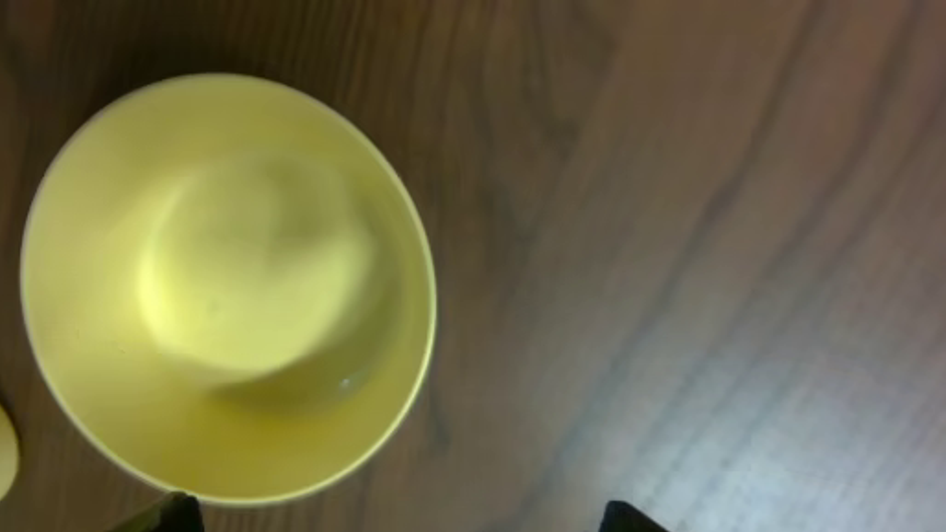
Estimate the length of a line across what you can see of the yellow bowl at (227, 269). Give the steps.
Actual size ≈ 12.0 cm
Edges: (228, 76), (228, 503)
Size in the image = 503 - 76 = 427 px
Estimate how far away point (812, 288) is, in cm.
18.6
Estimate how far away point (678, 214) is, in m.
0.19
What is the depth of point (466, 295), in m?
0.20
